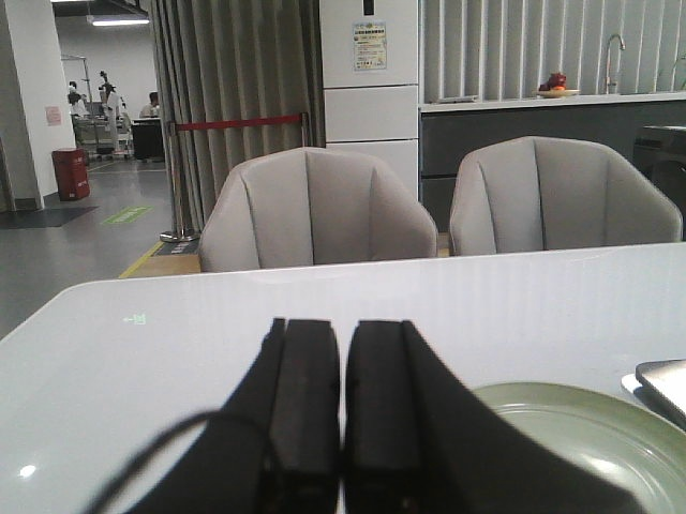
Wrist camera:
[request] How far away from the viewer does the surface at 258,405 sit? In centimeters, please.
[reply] about 8.2 cm
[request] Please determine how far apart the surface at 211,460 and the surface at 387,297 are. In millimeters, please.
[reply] about 686 mm
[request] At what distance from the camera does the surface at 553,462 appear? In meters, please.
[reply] about 0.067 m
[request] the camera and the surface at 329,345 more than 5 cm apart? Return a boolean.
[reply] true
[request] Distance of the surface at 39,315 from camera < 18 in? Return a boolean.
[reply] false
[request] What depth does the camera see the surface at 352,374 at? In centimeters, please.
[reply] about 9.5 cm
